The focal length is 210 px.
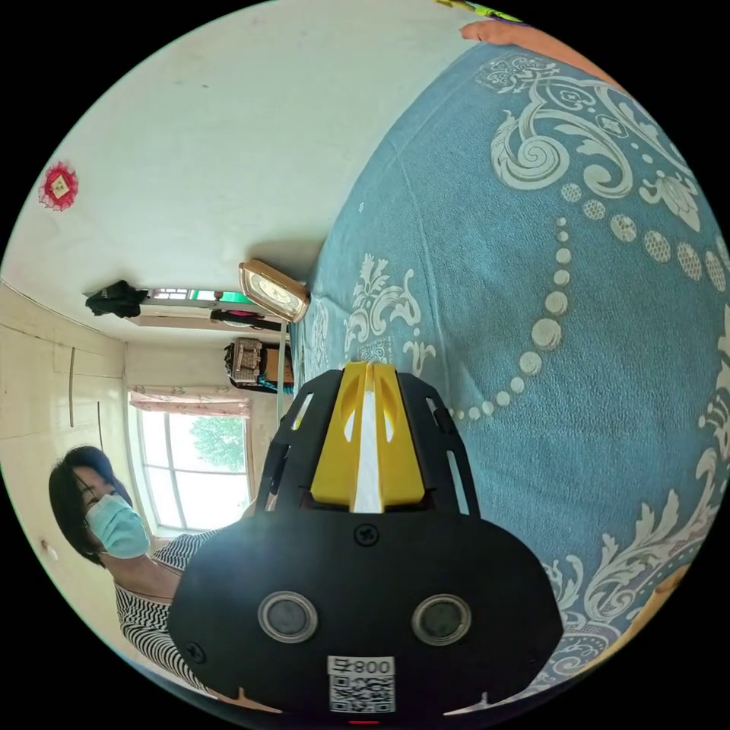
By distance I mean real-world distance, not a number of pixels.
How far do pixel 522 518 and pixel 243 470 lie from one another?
16.727ft

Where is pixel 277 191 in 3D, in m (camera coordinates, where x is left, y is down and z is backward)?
(0.339, -0.664, -0.581)

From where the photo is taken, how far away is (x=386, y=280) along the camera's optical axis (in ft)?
1.254

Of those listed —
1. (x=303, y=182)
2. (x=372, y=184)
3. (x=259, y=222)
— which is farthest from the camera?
(x=259, y=222)

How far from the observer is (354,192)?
0.551m

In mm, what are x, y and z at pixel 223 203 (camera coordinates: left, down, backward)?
(588, -677, -583)

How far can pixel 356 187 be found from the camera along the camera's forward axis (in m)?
0.546

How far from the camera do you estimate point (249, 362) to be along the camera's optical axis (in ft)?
9.498

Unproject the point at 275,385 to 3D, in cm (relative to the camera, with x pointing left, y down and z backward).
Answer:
(151.7, 24.5, -328.2)

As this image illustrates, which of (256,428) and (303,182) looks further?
(256,428)

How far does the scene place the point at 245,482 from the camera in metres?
3.834

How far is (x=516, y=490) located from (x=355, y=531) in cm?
18.2

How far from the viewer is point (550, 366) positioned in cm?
13.4

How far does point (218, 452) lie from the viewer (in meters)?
3.650

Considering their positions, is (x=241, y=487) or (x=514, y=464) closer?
(x=514, y=464)

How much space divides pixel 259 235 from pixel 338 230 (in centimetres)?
45.6

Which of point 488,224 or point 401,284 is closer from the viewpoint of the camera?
point 488,224

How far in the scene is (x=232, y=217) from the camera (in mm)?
672

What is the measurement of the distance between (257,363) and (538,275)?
11.024 feet

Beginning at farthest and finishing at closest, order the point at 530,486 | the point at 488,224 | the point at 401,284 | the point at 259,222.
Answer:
the point at 259,222, the point at 401,284, the point at 488,224, the point at 530,486

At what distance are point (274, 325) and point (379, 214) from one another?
1.511m

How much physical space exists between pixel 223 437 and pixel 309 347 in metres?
4.057

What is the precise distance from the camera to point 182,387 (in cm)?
319.6
